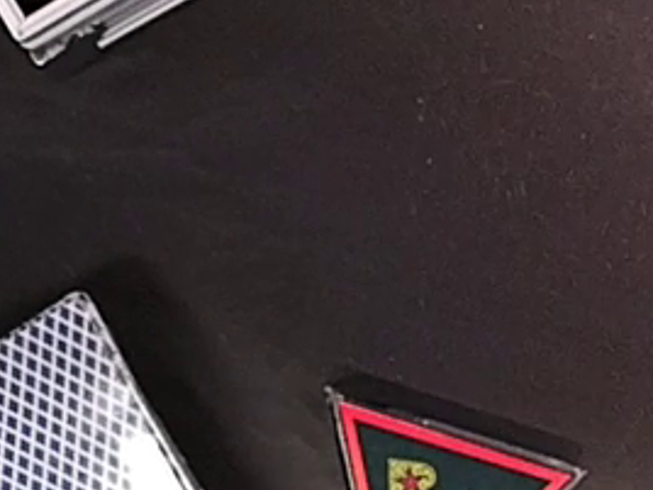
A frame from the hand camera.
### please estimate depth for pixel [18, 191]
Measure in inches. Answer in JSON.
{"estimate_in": 8.1}

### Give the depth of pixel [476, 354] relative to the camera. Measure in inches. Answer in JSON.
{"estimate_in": 8.1}

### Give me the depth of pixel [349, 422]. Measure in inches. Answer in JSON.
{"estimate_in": 7.6}

